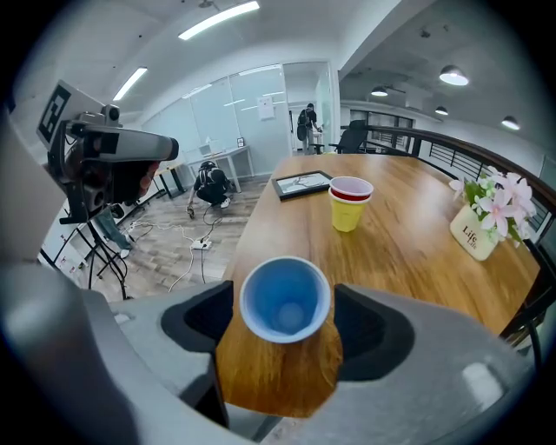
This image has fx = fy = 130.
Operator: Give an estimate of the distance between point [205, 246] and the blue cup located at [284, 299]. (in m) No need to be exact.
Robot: 1.50 metres
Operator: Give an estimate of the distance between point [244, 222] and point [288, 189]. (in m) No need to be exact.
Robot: 1.36 metres
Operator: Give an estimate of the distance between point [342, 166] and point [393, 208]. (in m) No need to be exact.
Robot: 0.36 metres
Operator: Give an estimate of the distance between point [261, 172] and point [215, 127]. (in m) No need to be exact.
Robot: 1.62 metres
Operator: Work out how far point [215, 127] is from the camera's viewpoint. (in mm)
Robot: 2597 millimetres
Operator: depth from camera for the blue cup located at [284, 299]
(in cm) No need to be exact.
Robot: 11 centimetres
